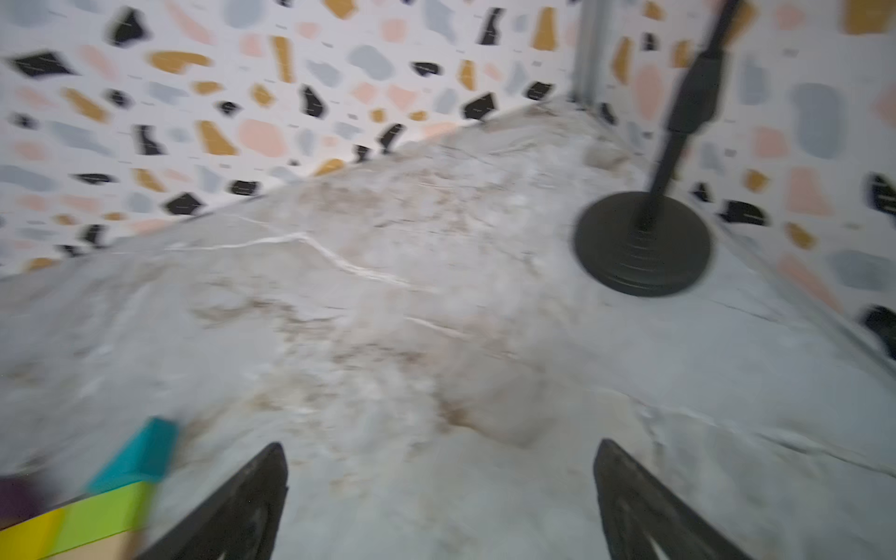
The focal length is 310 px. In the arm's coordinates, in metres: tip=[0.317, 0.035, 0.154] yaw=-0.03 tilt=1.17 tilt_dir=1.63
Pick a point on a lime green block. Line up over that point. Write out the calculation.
Lime green block: at (107, 514)
Spot straight below the gripper: (487, 512)
Offset right in the picture ≈ -0.276 m
Offset up in the picture ≈ 0.000 m
Picture right, in the arm's axes = (cos(yaw), sin(yaw)) = (cos(-0.03), sin(-0.03)) = (1.000, -0.030)
Picture up, in the arm's axes = (-sin(yaw), cos(yaw)) = (0.030, 1.000)
Move = offset right × picture right + offset up × picture up = -0.276 × (1.000, -0.030) + 0.000 × (0.030, 1.000) = (-0.276, 0.008) m
New position = tip + move = (0.317, 0.035) + (-0.276, 0.008) = (0.041, 0.043) m
Distance to move = √((-0.276)² + 0.008²) = 0.276 m
Lined up already (within 0.02 m)? 0.276 ≥ 0.02, so no
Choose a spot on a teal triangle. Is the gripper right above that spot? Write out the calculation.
Teal triangle: at (141, 461)
Spot straight below the gripper: (487, 512)
Offset right in the picture ≈ -0.257 m
Offset up in the picture ≈ 0.029 m
Picture right, in the arm's axes = (cos(yaw), sin(yaw)) = (cos(-0.03), sin(-0.03)) = (1.000, -0.030)
Picture up, in the arm's axes = (-sin(yaw), cos(yaw)) = (0.030, 1.000)
Move = offset right × picture right + offset up × picture up = -0.257 × (1.000, -0.030) + 0.029 × (0.030, 1.000) = (-0.256, 0.037) m
New position = tip + move = (0.317, 0.035) + (-0.256, 0.037) = (0.061, 0.072) m
Distance to move = √((-0.256)² + 0.037²) = 0.259 m
Lined up (within 0.02 m)? 0.259 ≥ 0.02, so no
